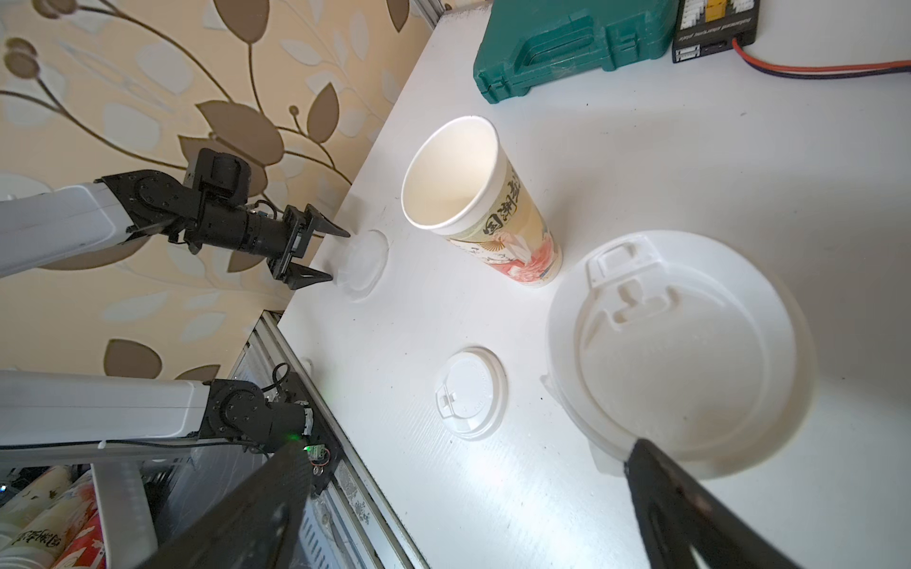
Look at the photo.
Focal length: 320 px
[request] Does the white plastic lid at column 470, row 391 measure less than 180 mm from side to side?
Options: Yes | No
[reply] Yes
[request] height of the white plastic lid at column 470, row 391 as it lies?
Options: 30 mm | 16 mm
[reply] 16 mm
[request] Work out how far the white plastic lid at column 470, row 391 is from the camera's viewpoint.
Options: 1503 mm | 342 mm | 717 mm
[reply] 342 mm
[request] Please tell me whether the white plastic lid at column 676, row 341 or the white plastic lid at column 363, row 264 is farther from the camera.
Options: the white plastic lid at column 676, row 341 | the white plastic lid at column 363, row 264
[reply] the white plastic lid at column 363, row 264
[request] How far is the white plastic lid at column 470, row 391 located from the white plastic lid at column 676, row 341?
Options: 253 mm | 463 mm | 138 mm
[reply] 253 mm
